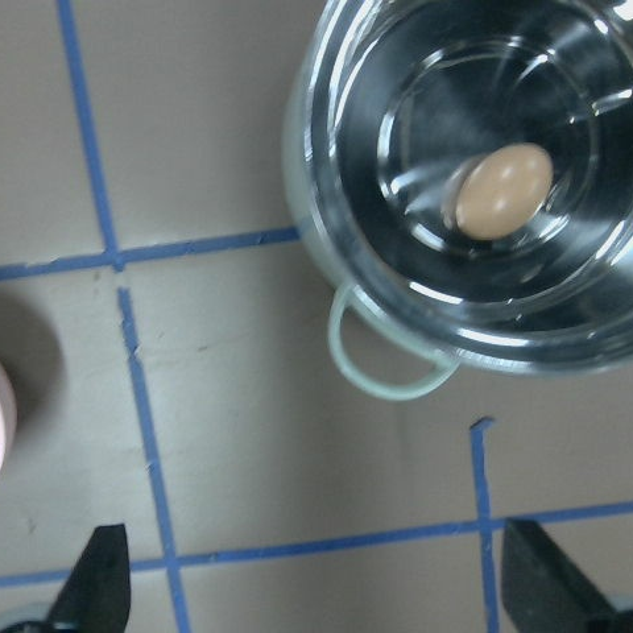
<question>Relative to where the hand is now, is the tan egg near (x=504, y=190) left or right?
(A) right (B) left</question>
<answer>A</answer>
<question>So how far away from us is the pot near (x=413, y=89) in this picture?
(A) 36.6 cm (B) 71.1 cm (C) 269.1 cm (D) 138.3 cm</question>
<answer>A</answer>
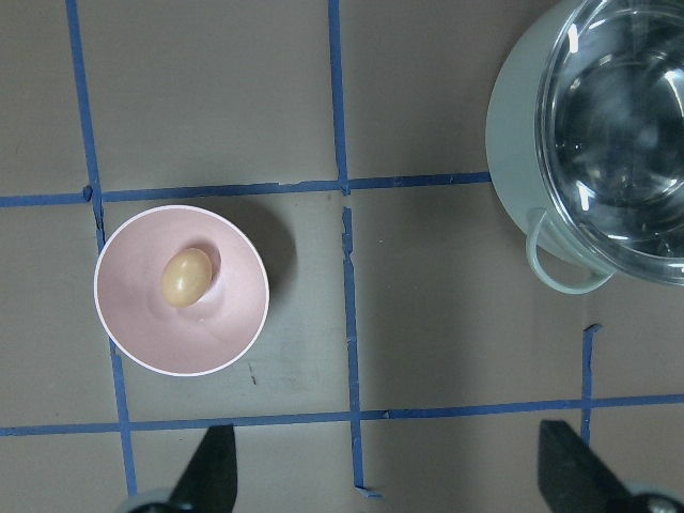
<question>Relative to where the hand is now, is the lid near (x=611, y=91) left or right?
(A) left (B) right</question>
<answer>B</answer>
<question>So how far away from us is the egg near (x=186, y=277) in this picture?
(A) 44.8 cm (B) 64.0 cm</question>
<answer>A</answer>
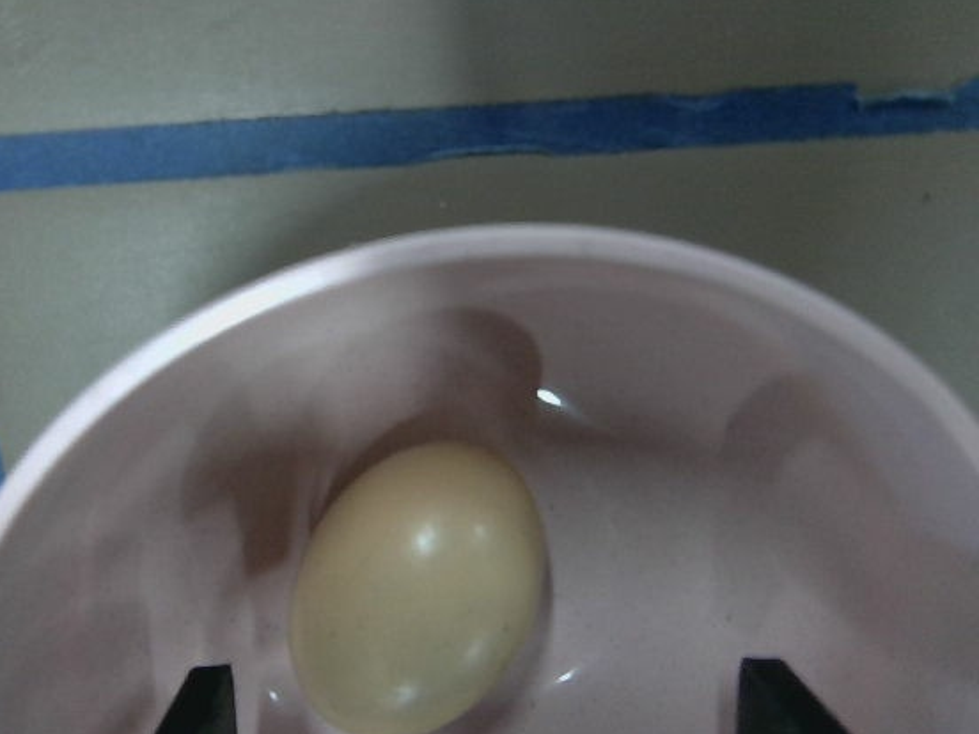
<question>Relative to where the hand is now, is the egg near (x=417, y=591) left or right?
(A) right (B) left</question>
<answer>B</answer>
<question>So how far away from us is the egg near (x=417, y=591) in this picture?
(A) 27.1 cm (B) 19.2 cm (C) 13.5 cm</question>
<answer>C</answer>
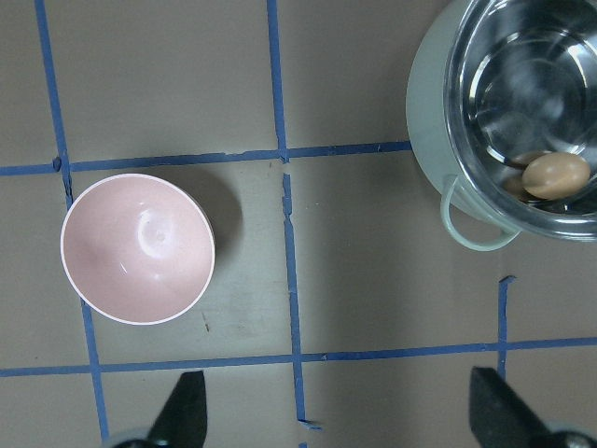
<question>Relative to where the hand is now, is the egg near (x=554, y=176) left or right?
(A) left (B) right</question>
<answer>B</answer>
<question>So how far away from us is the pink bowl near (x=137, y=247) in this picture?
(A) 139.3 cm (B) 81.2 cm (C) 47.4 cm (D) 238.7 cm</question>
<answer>C</answer>
